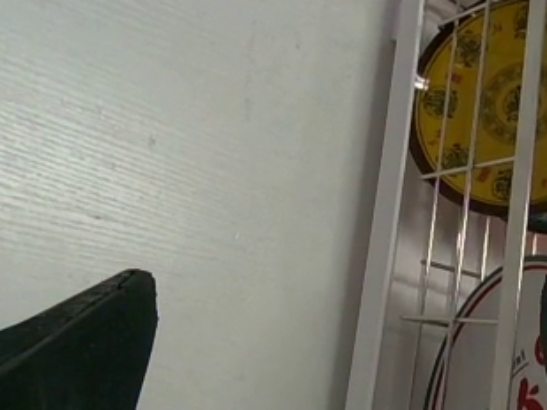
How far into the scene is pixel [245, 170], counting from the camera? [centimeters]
about 42.5 centimeters
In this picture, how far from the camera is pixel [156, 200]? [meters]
about 0.396 meters
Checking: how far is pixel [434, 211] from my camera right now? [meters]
about 0.468 meters
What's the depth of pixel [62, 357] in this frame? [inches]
about 4.4 inches
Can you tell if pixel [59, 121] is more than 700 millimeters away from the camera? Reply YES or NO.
NO
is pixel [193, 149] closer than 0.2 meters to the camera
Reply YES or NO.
NO
